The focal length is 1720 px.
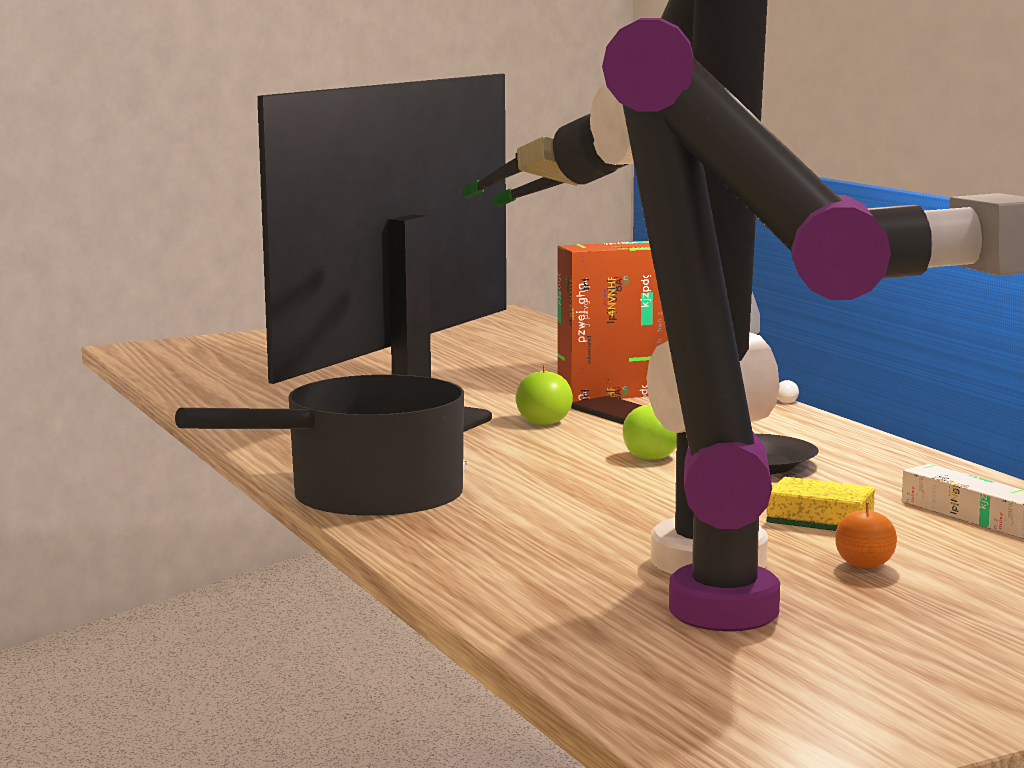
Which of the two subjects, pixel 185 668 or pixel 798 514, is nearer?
pixel 798 514

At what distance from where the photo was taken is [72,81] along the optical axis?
12.977ft

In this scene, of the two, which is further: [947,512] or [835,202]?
[947,512]

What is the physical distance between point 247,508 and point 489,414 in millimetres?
2358

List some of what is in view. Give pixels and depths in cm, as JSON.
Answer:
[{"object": "ball", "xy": [788, 391], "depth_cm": 236.8}, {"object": "pot", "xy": [363, 445], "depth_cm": 187.1}]

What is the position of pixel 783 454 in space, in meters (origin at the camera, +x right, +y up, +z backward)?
(0.333, -0.086, -2.106)

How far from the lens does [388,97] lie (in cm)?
215.0

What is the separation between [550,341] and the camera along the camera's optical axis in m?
2.811

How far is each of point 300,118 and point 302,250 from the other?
15.4 centimetres

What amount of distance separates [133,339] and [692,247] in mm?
2906

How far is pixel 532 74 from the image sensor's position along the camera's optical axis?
16.774 feet

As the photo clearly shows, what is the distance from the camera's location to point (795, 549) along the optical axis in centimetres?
177.0

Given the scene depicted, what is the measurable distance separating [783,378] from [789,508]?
1.029 meters

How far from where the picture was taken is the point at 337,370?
2608mm

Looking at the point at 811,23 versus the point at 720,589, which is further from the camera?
the point at 811,23

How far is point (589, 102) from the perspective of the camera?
5.325 meters

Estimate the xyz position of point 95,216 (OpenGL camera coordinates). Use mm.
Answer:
(-984, 396, -4055)

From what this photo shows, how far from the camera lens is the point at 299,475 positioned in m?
1.932
